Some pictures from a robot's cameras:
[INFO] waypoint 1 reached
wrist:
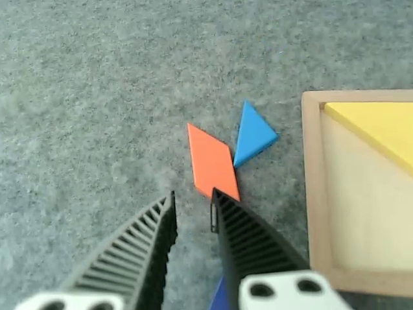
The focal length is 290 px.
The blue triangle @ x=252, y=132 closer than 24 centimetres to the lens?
Yes
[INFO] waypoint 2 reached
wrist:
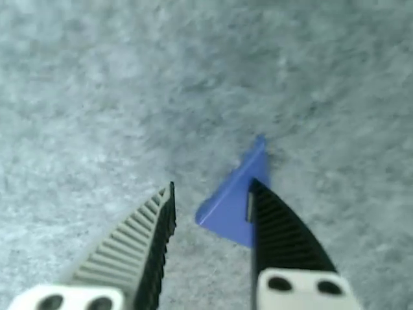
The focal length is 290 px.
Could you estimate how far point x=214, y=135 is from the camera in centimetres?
About 11.7 centimetres
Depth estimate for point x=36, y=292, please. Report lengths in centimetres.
About 7.1 centimetres
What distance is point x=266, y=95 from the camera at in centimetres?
About 11.0 centimetres
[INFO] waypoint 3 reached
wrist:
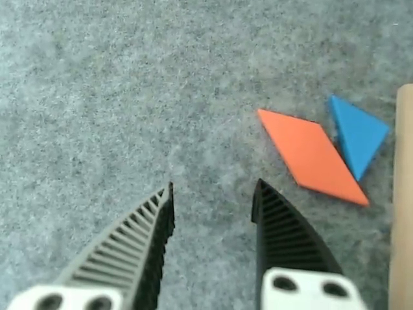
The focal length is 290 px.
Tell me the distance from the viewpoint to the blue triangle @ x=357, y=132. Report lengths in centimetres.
About 15.7 centimetres
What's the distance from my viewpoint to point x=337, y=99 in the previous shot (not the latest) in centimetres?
About 11.3 centimetres
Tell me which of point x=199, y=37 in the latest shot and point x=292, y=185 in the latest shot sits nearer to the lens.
Point x=292, y=185 in the latest shot
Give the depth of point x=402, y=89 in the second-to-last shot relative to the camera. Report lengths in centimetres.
About 11.2 centimetres
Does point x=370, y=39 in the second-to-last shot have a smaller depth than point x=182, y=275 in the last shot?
Yes
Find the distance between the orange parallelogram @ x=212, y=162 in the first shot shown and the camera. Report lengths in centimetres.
About 18.4 centimetres
